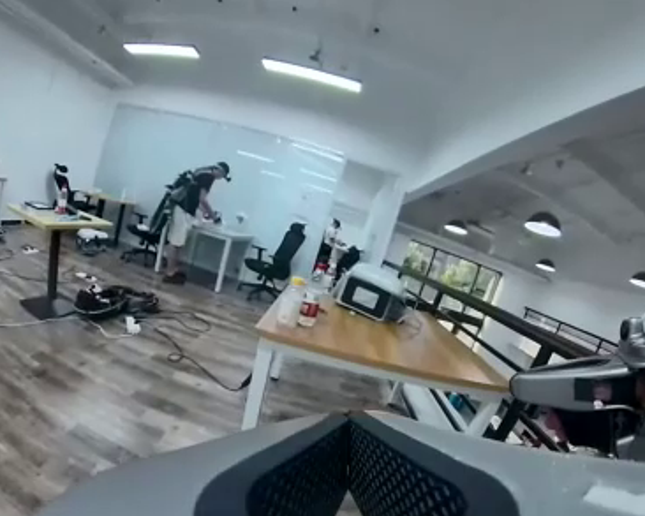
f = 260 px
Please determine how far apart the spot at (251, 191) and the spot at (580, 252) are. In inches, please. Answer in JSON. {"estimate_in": 314.8}
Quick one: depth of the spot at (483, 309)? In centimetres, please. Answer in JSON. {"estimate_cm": 150.1}
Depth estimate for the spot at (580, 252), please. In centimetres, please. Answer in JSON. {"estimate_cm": 518.8}
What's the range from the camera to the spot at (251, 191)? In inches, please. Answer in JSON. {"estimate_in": 162.9}
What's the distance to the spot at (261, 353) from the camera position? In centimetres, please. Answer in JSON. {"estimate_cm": 85.1}
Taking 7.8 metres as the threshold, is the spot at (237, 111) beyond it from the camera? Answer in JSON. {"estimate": false}
